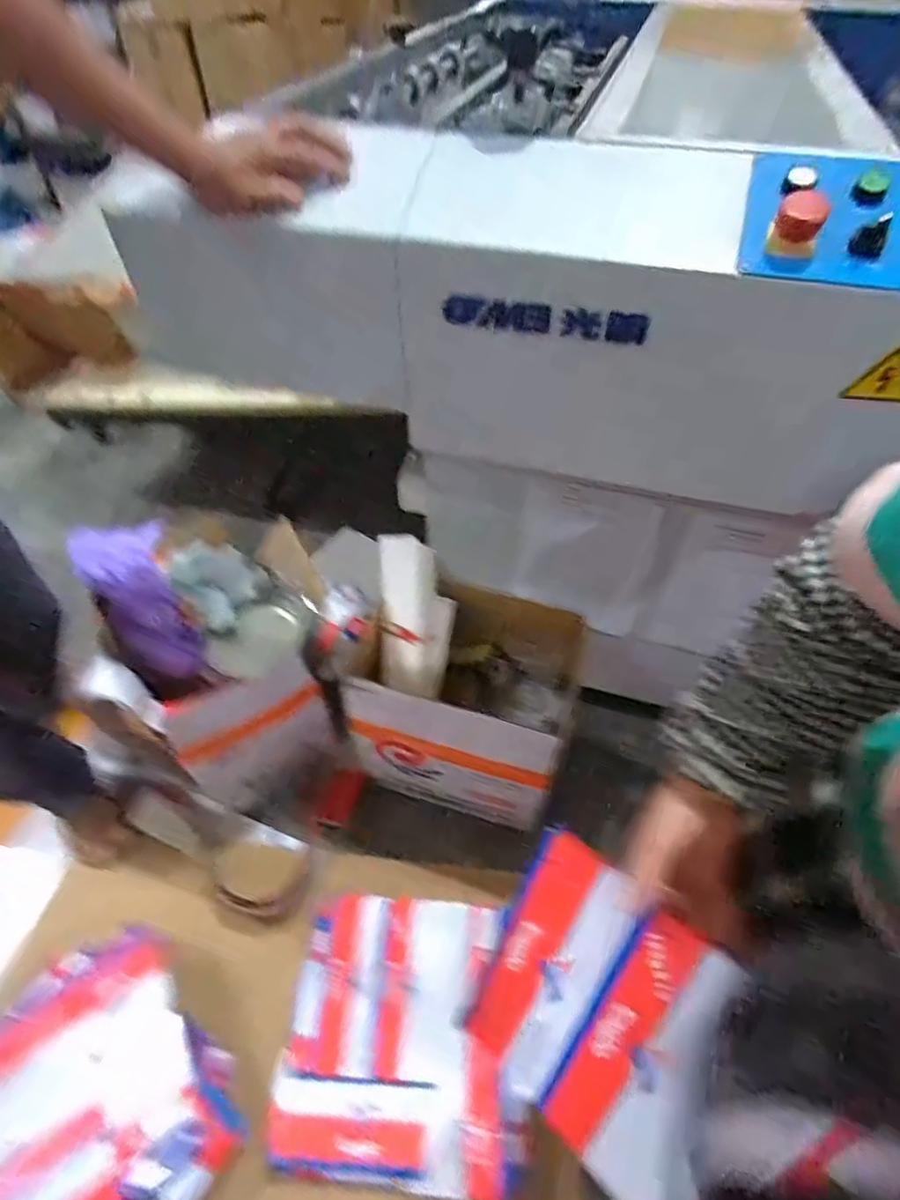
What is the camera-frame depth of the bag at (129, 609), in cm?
96.5
